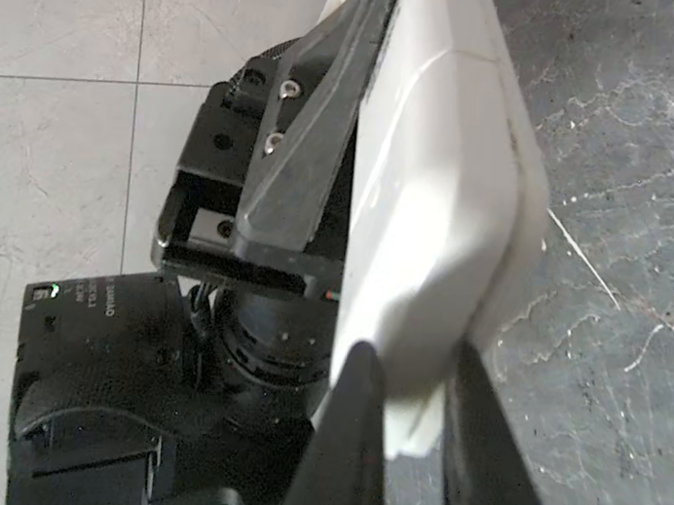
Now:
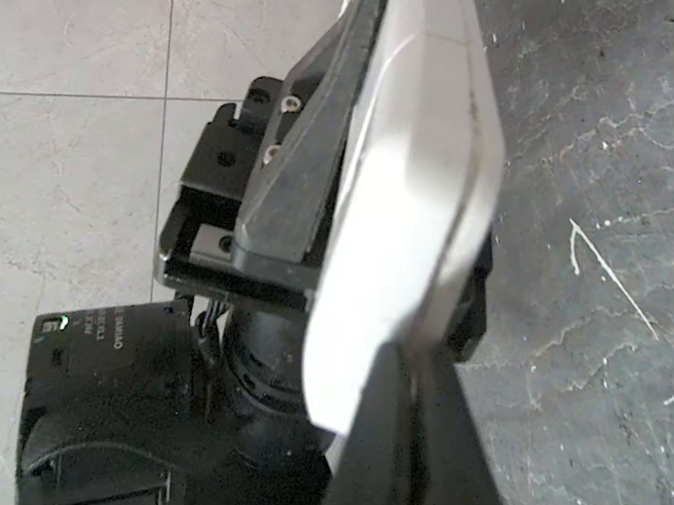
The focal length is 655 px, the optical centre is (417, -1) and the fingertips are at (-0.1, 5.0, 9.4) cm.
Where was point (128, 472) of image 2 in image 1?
[119, 437]
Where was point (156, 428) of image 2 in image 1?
[147, 395]
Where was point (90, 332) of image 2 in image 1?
[81, 300]
